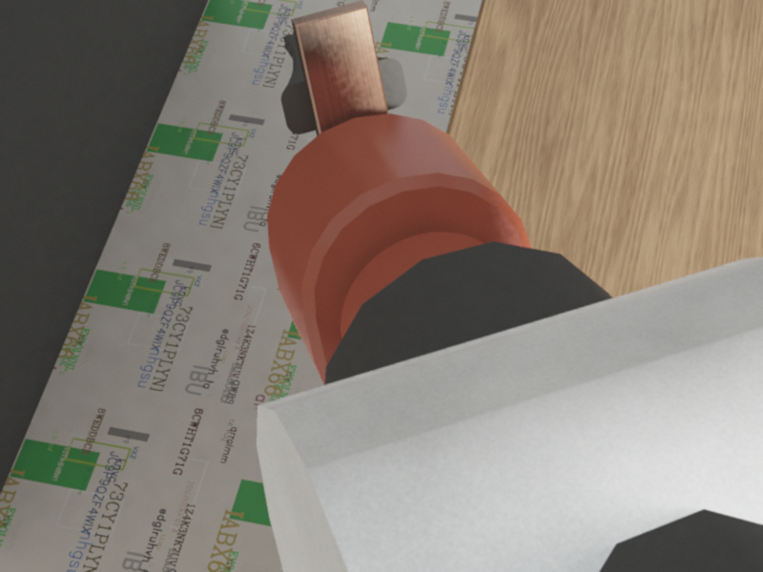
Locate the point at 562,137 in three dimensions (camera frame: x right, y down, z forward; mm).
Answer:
(79, -65, 745)

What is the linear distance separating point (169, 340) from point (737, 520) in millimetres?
1253

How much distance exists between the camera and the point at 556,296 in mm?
346

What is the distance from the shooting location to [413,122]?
441 mm

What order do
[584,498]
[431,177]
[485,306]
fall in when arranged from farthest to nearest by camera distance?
1. [431,177]
2. [485,306]
3. [584,498]

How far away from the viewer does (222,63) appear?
172.7 centimetres

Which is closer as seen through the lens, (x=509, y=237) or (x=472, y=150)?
(x=509, y=237)

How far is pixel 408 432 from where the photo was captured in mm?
286

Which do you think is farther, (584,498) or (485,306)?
(485,306)

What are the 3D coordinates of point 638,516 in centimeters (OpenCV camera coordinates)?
(4.2, 3.8, 27.7)

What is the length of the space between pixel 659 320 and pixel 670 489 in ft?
0.12

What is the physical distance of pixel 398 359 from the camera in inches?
13.46

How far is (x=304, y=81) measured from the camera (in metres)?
0.44

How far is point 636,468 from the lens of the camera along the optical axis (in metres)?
0.28

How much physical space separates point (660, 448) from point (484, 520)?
3.3 cm

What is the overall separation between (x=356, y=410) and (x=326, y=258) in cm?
11.4

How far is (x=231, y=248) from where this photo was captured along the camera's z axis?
157.4cm

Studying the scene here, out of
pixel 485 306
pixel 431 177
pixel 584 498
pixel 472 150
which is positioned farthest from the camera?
pixel 472 150

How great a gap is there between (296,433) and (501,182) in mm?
448

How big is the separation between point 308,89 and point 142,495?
1.01 m

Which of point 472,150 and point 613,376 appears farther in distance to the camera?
point 472,150

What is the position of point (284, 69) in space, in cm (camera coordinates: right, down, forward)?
(-9.8, -22.0, 172.1)

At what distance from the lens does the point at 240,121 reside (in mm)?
1675
